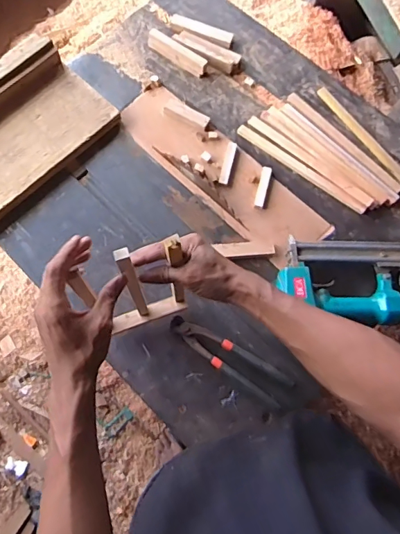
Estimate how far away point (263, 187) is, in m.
0.833
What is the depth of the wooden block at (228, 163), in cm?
85.8
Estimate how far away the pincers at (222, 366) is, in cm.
74.7
